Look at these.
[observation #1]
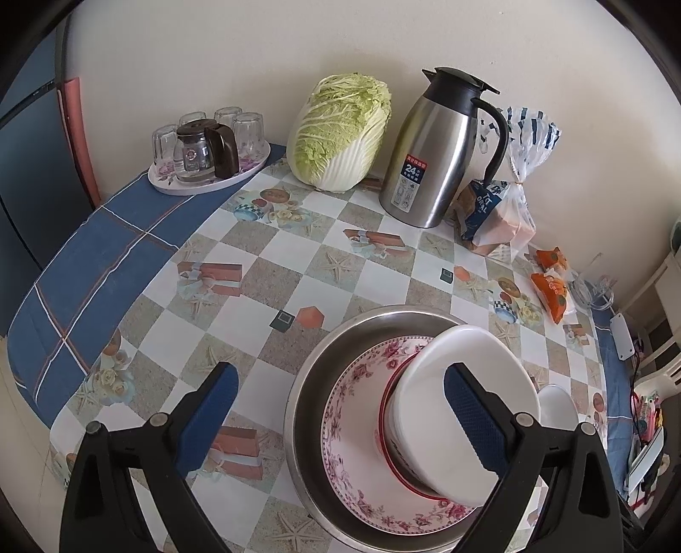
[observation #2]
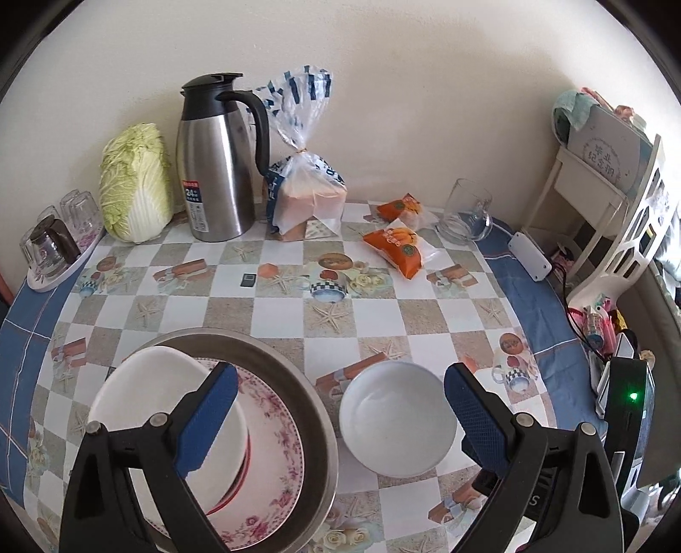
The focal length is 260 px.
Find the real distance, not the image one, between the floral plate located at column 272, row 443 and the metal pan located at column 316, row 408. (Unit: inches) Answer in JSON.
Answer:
{"result_in": 2}
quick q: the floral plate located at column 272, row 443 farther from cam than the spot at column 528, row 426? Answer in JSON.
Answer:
{"result": true}
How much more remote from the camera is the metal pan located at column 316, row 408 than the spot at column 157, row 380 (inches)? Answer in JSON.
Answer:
{"result_in": 2}
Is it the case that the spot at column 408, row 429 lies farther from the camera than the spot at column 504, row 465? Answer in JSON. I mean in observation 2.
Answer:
{"result": true}
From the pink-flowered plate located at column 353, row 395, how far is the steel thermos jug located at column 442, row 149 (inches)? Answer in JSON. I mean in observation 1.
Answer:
{"result_in": 14}
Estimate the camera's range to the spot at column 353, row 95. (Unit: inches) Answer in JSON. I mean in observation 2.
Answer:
{"result_in": 15}
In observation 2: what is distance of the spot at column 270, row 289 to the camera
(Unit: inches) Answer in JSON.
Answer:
{"result_in": 14}
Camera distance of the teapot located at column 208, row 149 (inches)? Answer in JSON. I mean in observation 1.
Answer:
{"result_in": 15}
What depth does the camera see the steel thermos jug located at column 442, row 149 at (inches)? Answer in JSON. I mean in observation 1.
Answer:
{"result_in": 13}
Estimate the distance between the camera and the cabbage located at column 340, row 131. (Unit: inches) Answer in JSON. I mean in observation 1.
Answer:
{"result_in": 13}
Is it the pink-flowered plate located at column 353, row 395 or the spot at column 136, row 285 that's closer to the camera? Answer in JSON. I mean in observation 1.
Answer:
{"result": "pink-flowered plate located at column 353, row 395"}
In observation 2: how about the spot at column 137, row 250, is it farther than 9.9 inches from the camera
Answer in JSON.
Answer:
{"result": true}
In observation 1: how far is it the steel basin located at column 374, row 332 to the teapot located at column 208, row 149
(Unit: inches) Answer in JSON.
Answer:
{"result_in": 17}
